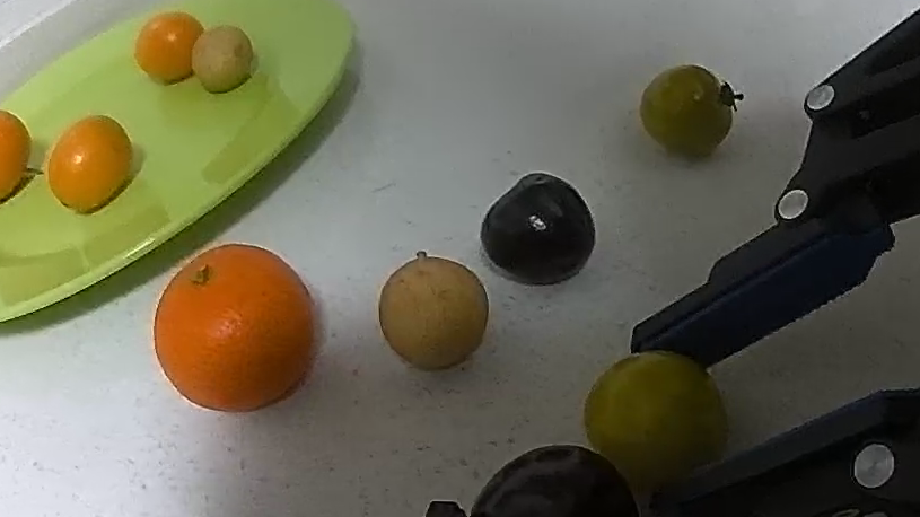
Query: If this photo were mirrored top-to-bottom, would the tan fruit near column 432, row 301 appear on the left or right of the green fruit near column 689, row 108?
Result: left
Query: Would it be a mistake to describe the tan fruit near column 432, row 301 as being to the left of the green fruit near column 689, row 108 in this photo?
Result: no
